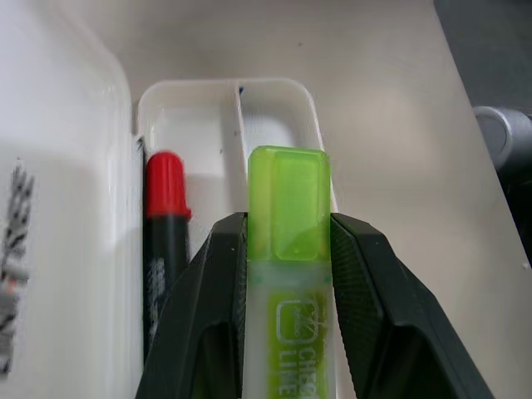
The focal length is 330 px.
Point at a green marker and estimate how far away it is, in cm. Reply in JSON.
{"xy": [288, 361], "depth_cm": 8.2}
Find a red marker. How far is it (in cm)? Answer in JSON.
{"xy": [167, 209], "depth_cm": 13.6}
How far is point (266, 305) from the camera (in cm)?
8.5
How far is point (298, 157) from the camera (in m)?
0.096
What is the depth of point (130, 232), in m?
0.134
